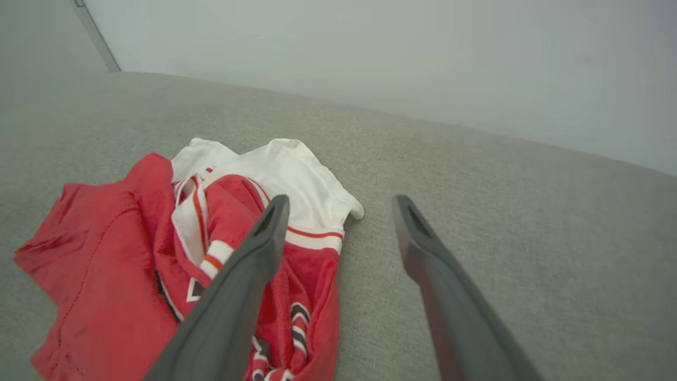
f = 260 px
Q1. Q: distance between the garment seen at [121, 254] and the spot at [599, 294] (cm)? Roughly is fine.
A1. It comes to 33 cm.

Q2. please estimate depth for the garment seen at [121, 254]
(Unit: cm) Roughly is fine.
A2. It's 15 cm away.

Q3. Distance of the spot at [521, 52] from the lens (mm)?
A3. Somewhere near 414 mm.

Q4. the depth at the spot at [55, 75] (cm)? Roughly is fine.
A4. I'd estimate 68 cm.

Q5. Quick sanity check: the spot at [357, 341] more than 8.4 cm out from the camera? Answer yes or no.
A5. yes

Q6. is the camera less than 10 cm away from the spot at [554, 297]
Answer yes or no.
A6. no

